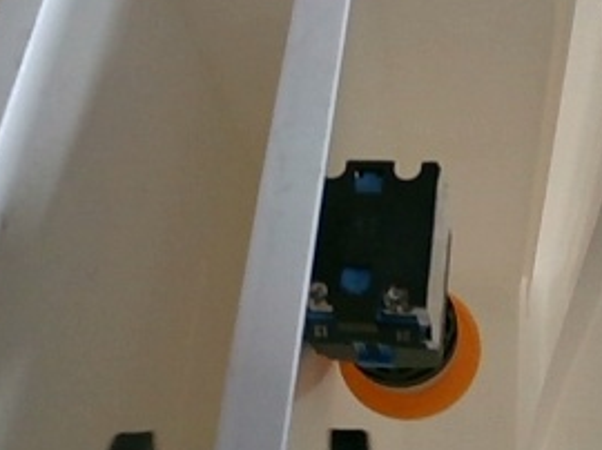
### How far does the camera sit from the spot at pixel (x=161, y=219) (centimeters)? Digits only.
24.8

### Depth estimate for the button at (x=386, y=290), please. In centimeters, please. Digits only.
16.8

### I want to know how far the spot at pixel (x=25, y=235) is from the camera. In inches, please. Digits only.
7.3

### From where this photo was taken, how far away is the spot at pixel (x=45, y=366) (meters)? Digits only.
0.195

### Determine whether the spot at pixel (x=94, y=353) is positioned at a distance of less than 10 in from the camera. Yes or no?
Yes

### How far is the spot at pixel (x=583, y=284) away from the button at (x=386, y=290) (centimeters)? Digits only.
7.3

